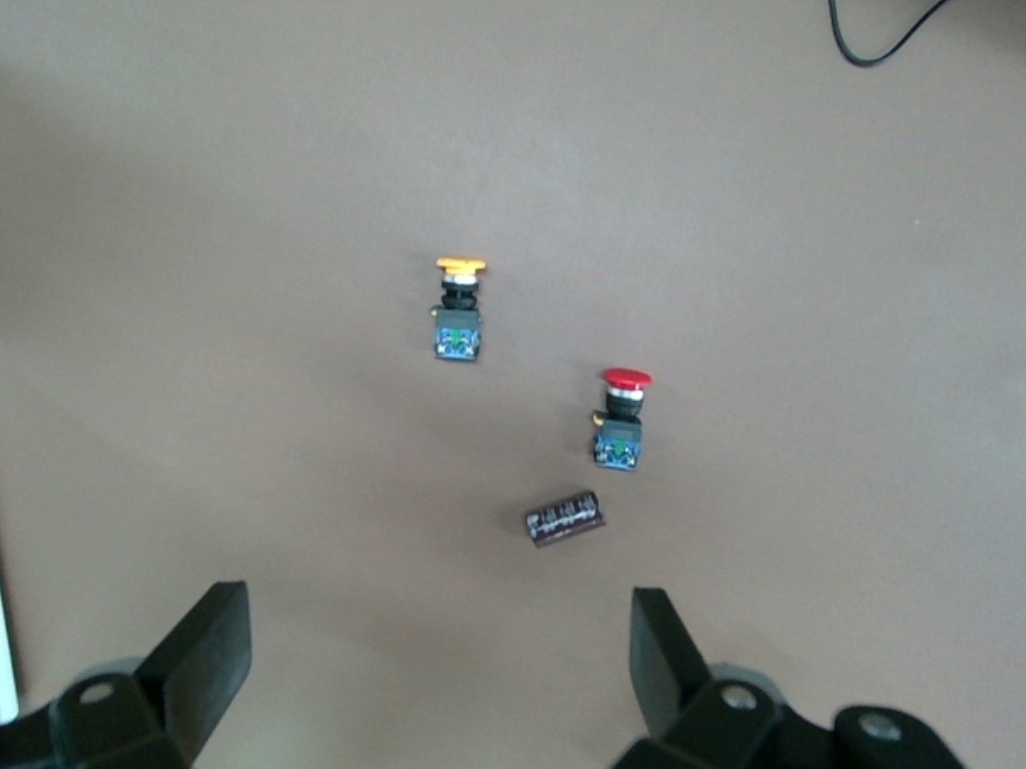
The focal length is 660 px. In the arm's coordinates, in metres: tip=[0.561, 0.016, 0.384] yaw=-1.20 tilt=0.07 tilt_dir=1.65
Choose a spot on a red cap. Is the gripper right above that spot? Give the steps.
Red cap: pixel (622, 379)
Going straight down, the gripper lands at: (501, 392)
Error right in the image ≈ 0.097 m
Error up in the image ≈ 0.014 m
Image right, in the arm's axes = (cos(yaw), sin(yaw)) = (cos(-1.20), sin(-1.20)) = (0.362, -0.932)
Image up, in the arm's axes = (-sin(yaw), cos(yaw)) = (0.932, 0.362)
Move = error right × image right + error up × image up = 0.097 × (0.362, -0.932) + 0.014 × (0.932, 0.362) = (0.048, -0.085) m
Goal = tip + move = (0.561, 0.016) + (0.048, -0.085) = (0.609, -0.069) m
Length of the move = √(0.048² + (-0.085)²) = 0.098 m
Lined up (within 0.02 m)? 0.098 ≥ 0.02, so no
